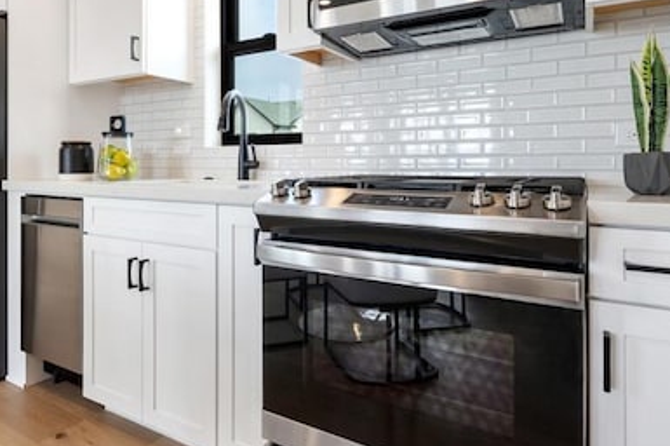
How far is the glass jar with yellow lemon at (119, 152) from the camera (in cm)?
262.5
